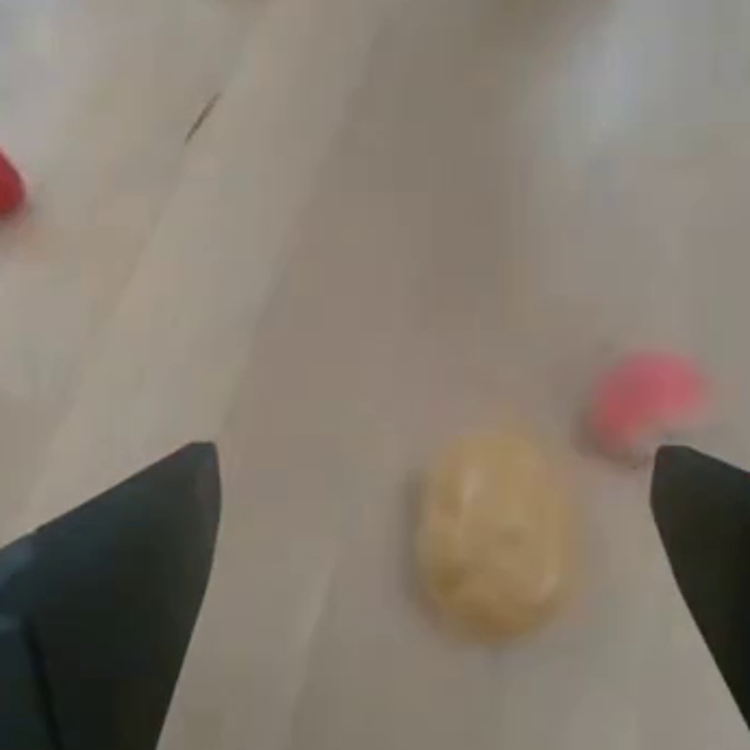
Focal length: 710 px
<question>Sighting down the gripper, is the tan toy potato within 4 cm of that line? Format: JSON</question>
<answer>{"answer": false}</answer>
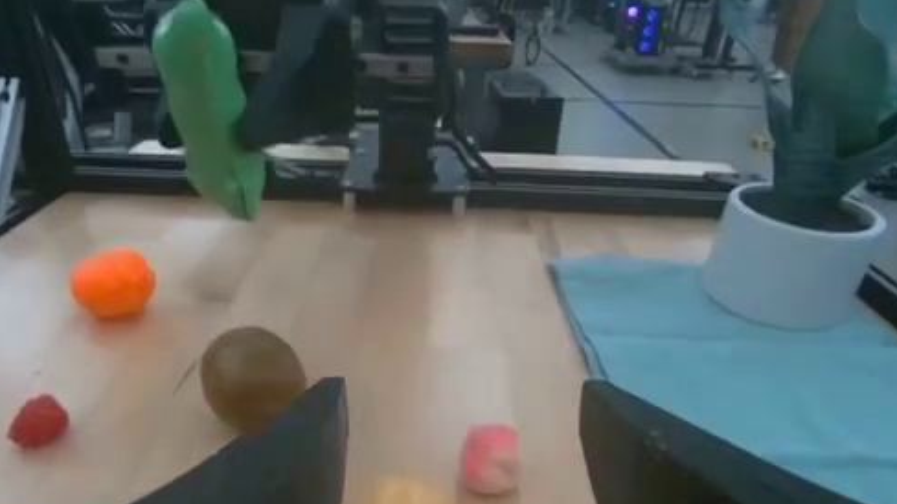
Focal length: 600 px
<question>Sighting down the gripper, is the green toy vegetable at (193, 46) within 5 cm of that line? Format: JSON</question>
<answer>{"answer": false}</answer>
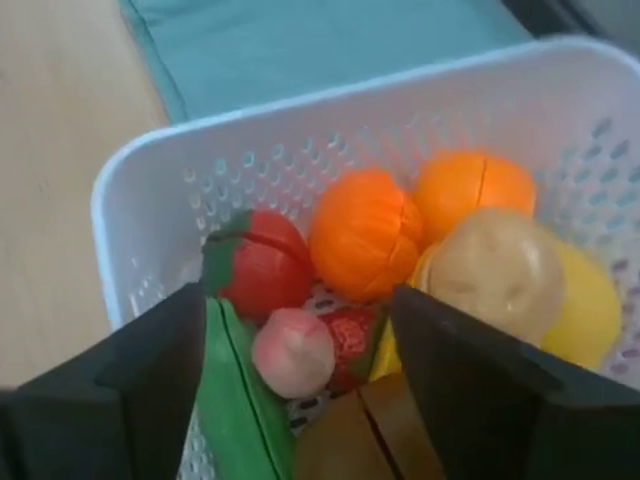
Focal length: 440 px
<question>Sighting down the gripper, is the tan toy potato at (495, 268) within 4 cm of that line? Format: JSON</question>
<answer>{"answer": false}</answer>
